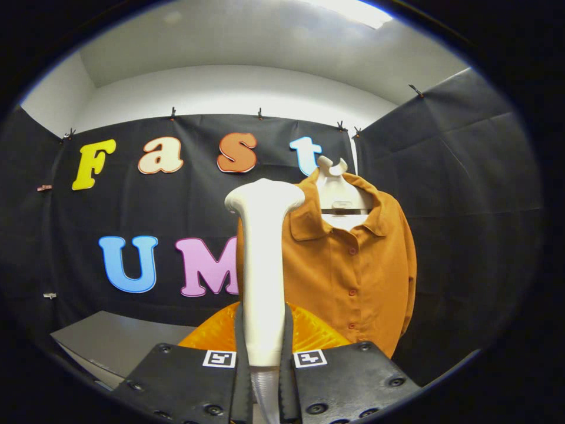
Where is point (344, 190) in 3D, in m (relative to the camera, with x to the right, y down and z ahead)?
(0.137, -0.055, 0.412)

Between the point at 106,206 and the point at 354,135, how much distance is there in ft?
5.456

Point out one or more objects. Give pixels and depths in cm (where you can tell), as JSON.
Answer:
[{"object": "white hanger", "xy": [336, 191]}, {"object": "garment steamer", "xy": [262, 265], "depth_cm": 12.3}, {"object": "grey worktop", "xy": [120, 338]}, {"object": "orange shirt", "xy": [349, 277], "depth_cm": 34.2}]

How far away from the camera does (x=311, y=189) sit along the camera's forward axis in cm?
36.5

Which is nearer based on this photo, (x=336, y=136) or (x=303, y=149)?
(x=303, y=149)

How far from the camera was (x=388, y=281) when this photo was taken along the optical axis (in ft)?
1.184

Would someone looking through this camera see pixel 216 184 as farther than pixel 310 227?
Yes

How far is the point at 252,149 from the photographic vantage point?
3.165ft

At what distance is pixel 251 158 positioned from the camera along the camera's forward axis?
952mm

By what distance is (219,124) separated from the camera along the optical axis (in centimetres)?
92.2

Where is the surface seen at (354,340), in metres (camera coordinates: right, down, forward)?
(0.163, 0.309, 0.304)

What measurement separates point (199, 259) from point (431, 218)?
1037 mm

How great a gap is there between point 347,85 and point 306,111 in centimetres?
95.5

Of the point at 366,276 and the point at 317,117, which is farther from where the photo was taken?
the point at 317,117

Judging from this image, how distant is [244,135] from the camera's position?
0.962m

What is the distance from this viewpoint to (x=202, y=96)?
0.949 metres

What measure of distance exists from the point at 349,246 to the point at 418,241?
609mm

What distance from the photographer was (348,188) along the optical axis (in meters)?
0.417
